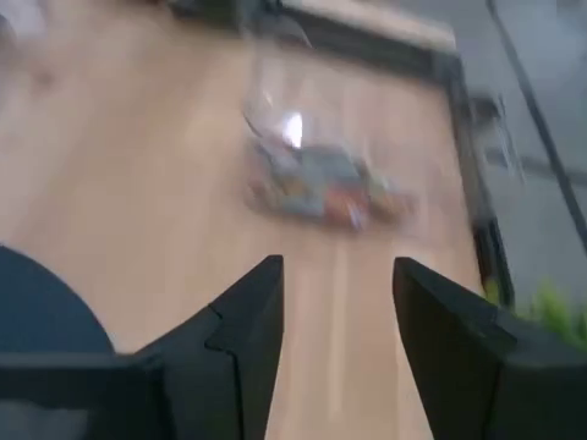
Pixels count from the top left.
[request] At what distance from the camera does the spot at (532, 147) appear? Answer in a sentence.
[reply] The camera is 2080 millimeters from the spot at (532, 147).
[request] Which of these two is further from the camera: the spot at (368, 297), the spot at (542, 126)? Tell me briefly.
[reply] The spot at (542, 126), by depth.
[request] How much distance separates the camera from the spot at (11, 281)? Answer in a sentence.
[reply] I'd estimate 298 millimeters.
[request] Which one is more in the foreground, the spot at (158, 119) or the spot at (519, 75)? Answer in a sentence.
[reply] It looks like the spot at (158, 119) is nearer.
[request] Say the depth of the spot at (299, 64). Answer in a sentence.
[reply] Its depth is about 546 millimeters.
